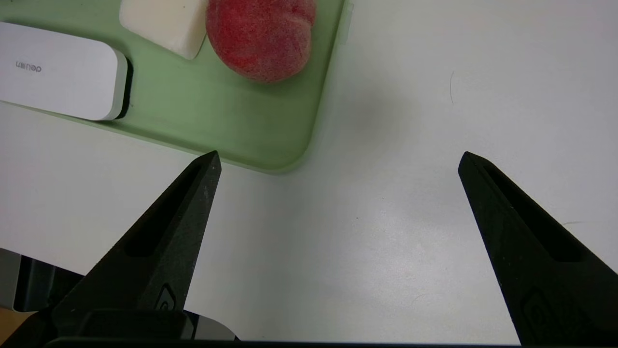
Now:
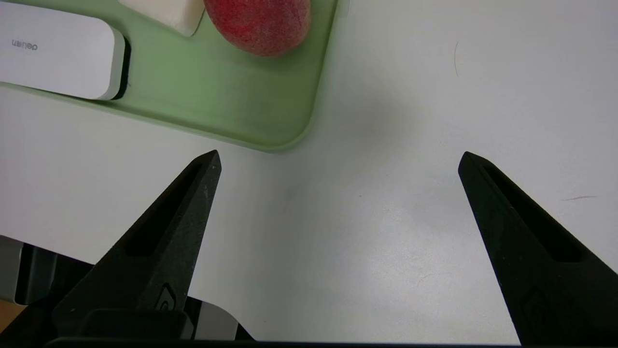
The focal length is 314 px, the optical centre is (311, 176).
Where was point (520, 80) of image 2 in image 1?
[514, 110]
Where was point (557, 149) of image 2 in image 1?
[548, 177]
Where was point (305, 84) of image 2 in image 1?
[305, 109]
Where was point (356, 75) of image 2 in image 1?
[355, 101]
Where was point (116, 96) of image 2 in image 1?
[118, 117]
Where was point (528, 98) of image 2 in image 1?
[522, 128]
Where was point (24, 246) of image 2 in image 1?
[22, 259]
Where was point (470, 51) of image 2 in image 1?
[466, 81]
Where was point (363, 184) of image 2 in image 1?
[360, 207]
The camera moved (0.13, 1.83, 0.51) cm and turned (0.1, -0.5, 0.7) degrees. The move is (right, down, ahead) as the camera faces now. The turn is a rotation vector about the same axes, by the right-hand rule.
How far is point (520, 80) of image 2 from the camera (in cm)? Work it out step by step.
Same point in image 1: (514, 110)
Lens distortion: small
Without the rotation = (514, 110) rotated by (-0.1, 0.5, -0.7) degrees = (517, 108)
Disparity in y = 108 - 80 = 28 px
Pixels from centre = 108 - 176 = -68 px
Depth = (focal length * move down - pixels from centre * move ahead) / disparity = (314 * 1.83 - (-68) * 0.51) / 28 = (574.62 - (-34.68)) / 28 = 609.3 / 28 = 21.8 cm
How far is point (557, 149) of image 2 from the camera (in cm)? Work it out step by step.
Same point in image 1: (548, 177)
Lens distortion: small
Without the rotation = (548, 177) rotated by (-0.1, 0.5, -0.7) degrees = (552, 175)
Disparity in y = 175 - 149 = 26 px
Pixels from centre = 175 - 176 = -1 px
Depth = (focal length * move down - pixels from centre * move ahead) / disparity = (314 * 1.83 - (-1) * 0.51) / 26 = (574.62 - (-0.51)) / 26 = 575.13 / 26 = 22.1 cm
